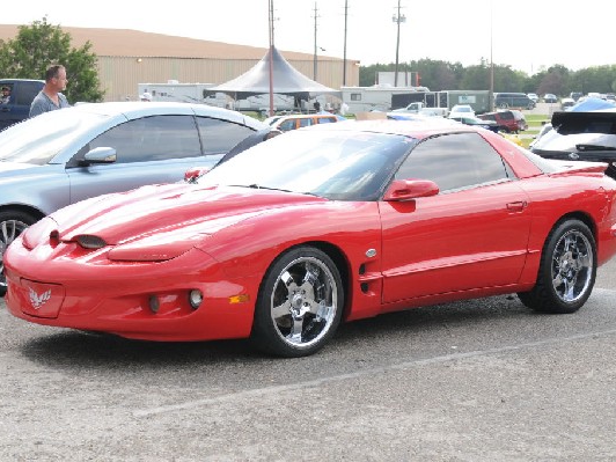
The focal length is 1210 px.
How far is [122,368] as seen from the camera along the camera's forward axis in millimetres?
6205

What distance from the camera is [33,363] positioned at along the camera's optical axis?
6322 mm

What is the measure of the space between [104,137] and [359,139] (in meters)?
2.62

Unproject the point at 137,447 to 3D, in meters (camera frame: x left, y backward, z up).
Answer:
(0.67, -4.76, -0.85)

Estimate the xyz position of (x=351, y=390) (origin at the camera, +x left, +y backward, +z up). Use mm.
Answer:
(-207, -5801, -763)

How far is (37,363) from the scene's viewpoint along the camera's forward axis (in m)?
6.33

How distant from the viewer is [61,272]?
621 centimetres

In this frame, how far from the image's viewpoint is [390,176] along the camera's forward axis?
7169 mm

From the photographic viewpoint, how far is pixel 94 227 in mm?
6486

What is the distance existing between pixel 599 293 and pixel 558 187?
143 centimetres

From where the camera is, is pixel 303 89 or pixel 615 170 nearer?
pixel 615 170

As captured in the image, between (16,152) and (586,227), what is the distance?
14.3 feet

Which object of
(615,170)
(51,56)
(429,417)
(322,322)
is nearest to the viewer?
(429,417)

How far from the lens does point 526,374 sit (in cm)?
625

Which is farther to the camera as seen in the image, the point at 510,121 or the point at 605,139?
the point at 510,121

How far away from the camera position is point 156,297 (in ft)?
20.1

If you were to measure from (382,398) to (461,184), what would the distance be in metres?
2.27

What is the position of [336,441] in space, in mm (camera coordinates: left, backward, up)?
(-115, -4914, -853)

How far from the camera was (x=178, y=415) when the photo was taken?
17.3 ft

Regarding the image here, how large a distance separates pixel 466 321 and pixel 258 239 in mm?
2094

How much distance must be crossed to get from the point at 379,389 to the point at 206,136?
179 inches

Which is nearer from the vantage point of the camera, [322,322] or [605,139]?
[322,322]

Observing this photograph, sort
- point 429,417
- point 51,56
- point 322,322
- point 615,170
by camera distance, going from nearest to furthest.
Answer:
1. point 429,417
2. point 322,322
3. point 615,170
4. point 51,56
